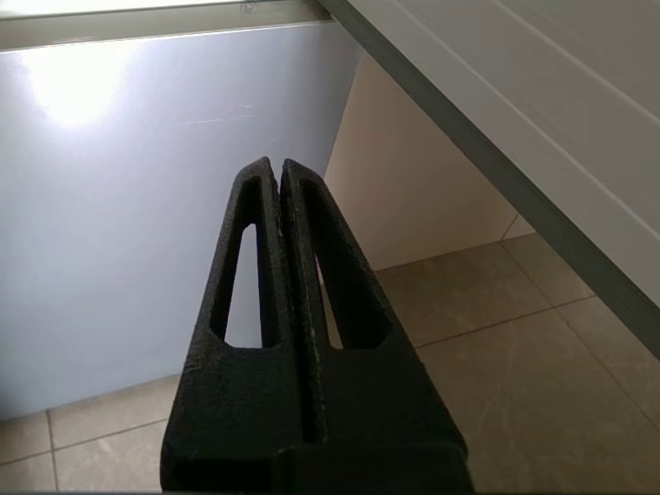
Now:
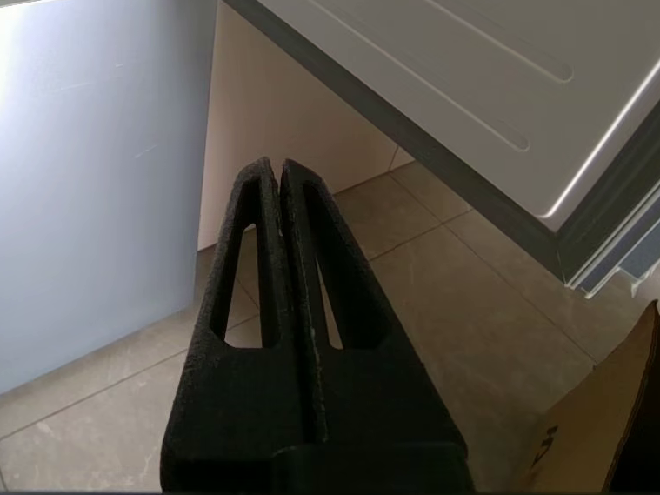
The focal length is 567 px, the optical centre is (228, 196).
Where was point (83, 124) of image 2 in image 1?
[201, 160]
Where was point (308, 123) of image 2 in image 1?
[426, 181]
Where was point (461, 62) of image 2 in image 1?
out of view
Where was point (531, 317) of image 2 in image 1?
[647, 434]
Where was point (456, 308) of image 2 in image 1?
[558, 406]
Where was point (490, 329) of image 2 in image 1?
[594, 438]
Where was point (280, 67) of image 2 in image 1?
[409, 122]
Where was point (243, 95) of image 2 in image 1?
[364, 146]
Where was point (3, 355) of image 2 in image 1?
[79, 367]
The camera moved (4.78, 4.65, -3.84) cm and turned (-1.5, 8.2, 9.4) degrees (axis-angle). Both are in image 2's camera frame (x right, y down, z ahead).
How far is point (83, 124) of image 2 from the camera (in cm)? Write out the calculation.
Match in image 1: (201, 160)
Lens distortion: small
With the camera's turn undone = (201, 160) rotated by (1.5, -8.2, -9.4) degrees = (112, 156)
Parallax in y = 156 − 124 = 32 px
Pixels from centre = 156 − 196 = -40 px
Depth = (focal length × move down − pixels from centre × move ahead) / parallax = (567 × 4.65 − (-40) × (-3.84)) / 32 = (2636.55 − 153.6) / 32 = 2482.95 / 32 = 77.6 cm
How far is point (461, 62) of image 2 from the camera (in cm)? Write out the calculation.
Match in image 1: out of view, so can't triangulate
Depth by eye ≈ 38.5 cm
